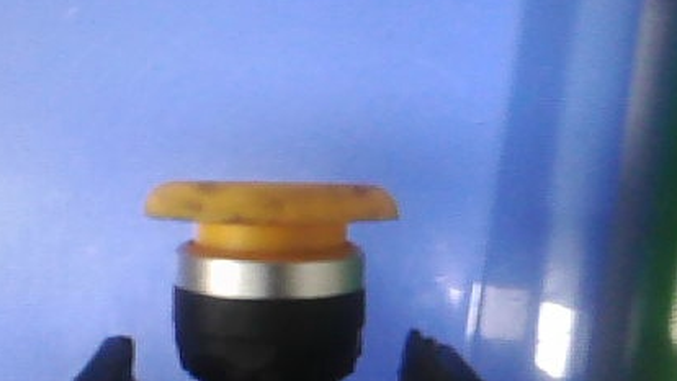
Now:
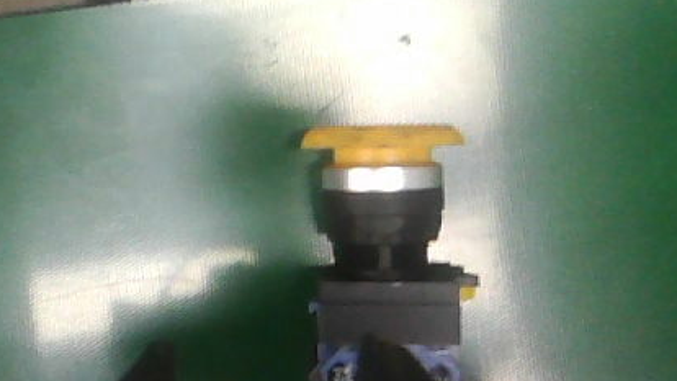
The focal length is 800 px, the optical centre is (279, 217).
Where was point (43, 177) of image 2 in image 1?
out of view
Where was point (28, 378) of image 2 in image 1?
out of view
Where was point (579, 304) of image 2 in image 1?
out of view
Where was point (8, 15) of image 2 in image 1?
out of view
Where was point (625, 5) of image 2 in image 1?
out of view
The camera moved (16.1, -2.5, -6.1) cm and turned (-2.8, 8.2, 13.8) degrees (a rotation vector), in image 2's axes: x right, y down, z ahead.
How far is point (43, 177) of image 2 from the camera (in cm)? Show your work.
Match in image 1: out of view, so can't triangulate
Depth by eye ≈ 21.3 cm
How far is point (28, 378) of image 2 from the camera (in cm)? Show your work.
Match in image 1: out of view, so can't triangulate
Depth by eye ≈ 21.4 cm
